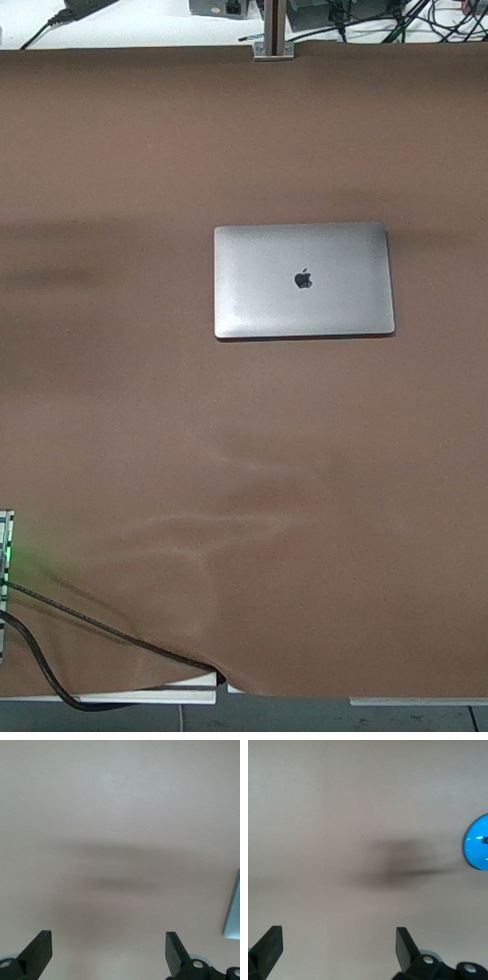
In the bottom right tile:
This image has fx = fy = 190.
**Question:** How far is pixel x=416, y=816 from me, looking through this camera? Give it in cm.
**Answer:** 44.4 cm.

**Question:** Say the depth of pixel x=256, y=873. Give it in cm.
**Answer:** 42.0 cm.

**Question:** Assess if pixel x=481, y=969 is at a larger distance from the camera than pixel x=400, y=779.
**Answer:** No.

**Question:** Judging from the image, how far is pixel x=438, y=786 from pixel x=256, y=873? Give it in cm.
**Answer:** 45.0 cm.

**Question:** Estimate depth: pixel x=438, y=786. Give it in cm.
**Answer:** 43.4 cm.

